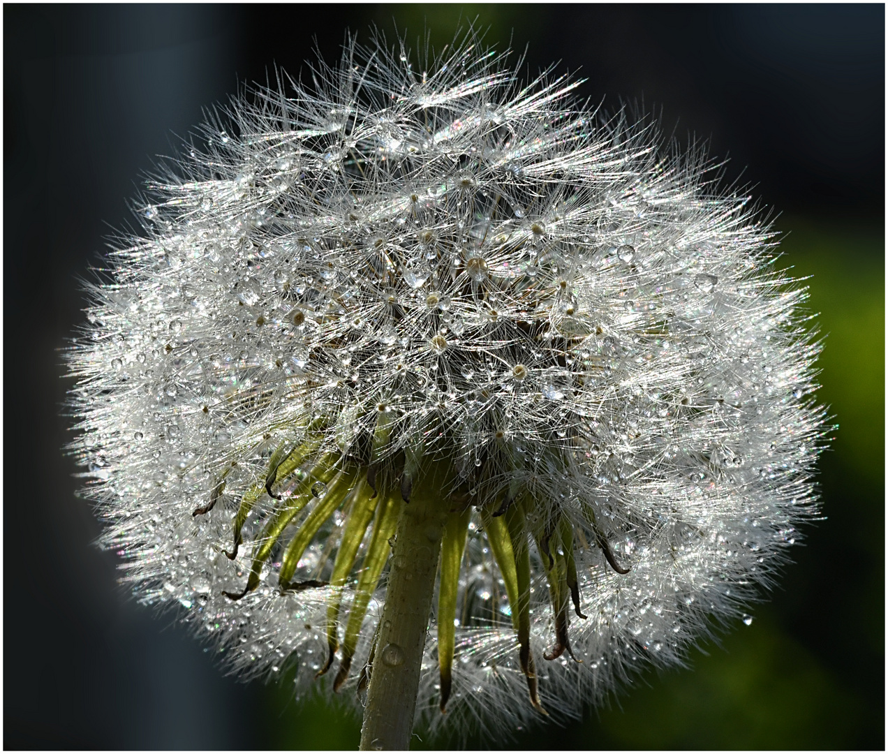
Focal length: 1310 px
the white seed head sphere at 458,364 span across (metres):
0.045
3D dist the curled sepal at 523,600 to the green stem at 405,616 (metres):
0.007
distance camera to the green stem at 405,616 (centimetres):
7.5
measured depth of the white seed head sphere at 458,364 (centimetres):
7.3
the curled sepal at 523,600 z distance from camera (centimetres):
7.6
